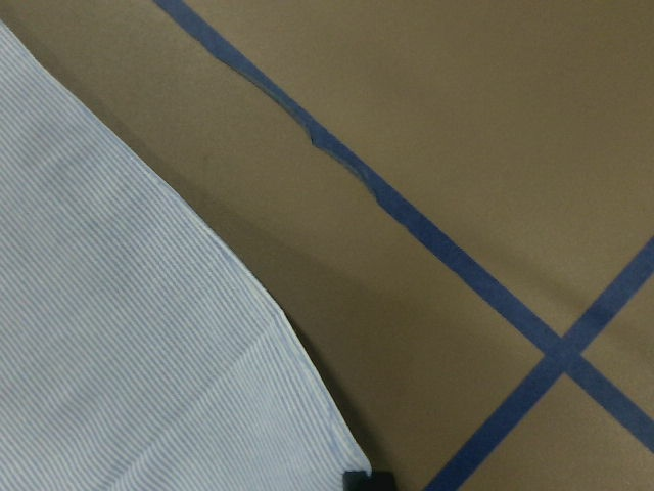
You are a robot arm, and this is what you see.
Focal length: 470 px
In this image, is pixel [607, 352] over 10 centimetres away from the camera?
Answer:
Yes
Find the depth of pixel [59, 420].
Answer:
20.5 centimetres.
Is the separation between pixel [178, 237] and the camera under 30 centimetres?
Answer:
Yes
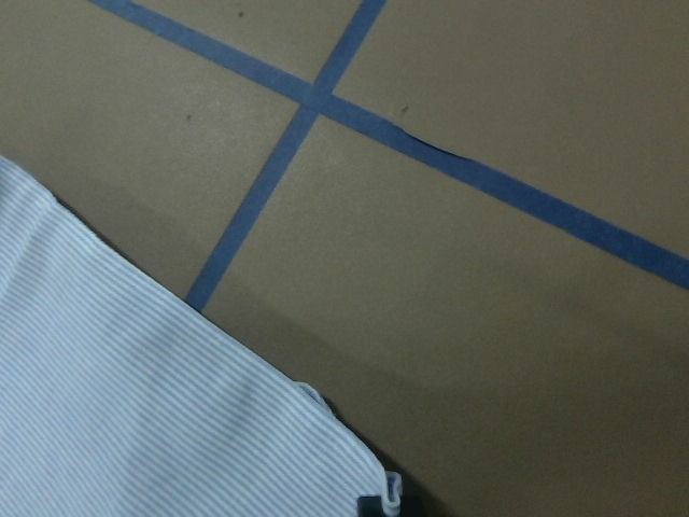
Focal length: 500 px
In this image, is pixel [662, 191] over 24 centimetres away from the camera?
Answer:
No
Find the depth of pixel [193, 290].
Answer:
21.2 centimetres.
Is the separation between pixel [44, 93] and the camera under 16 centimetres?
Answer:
No
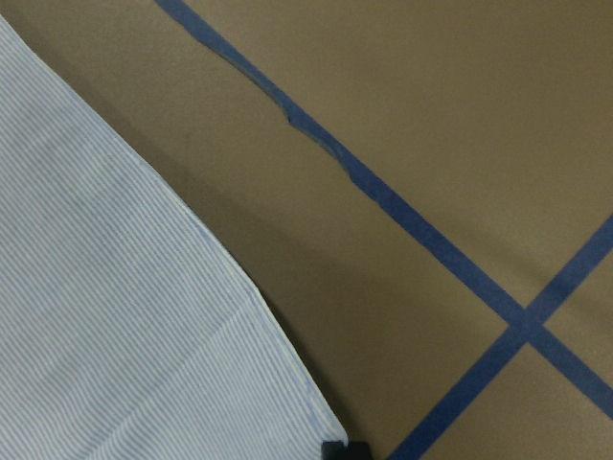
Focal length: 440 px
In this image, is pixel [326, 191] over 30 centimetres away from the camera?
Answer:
No
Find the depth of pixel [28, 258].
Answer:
21.3 centimetres.
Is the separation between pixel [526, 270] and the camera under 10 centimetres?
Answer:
No
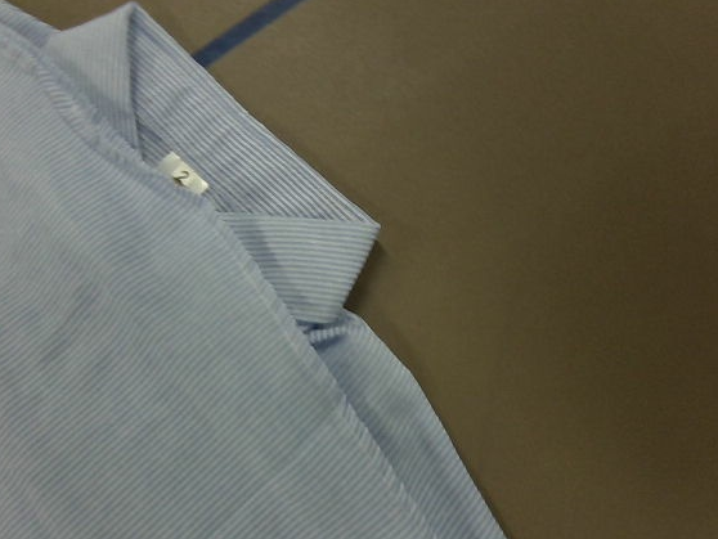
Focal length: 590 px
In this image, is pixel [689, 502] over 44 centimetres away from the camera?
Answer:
No
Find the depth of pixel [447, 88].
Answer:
27.1 centimetres.
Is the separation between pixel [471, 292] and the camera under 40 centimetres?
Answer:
Yes
